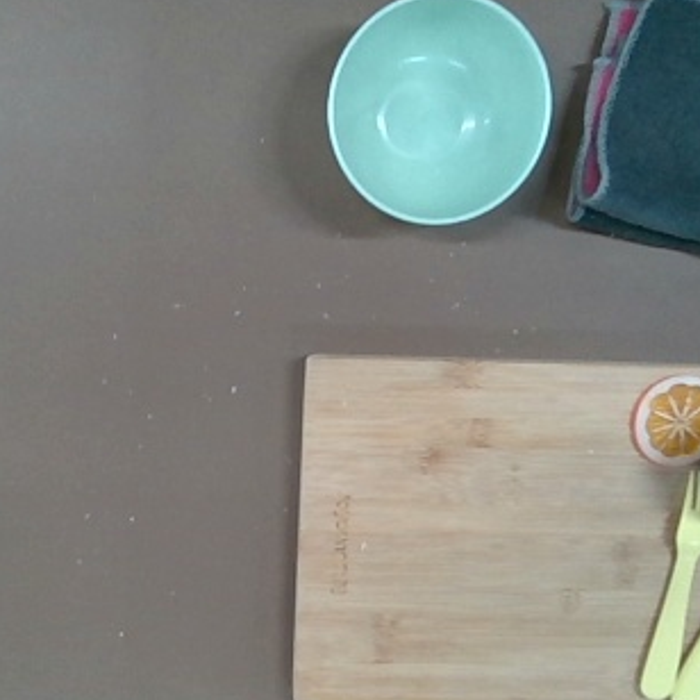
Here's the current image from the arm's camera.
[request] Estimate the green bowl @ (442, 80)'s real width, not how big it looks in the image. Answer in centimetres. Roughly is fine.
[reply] 12 centimetres
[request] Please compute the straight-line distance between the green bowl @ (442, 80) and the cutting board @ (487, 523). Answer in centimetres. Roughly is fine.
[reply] 27 centimetres
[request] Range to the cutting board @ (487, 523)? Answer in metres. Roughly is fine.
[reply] 0.57 metres
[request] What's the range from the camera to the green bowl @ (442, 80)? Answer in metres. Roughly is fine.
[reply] 0.50 metres
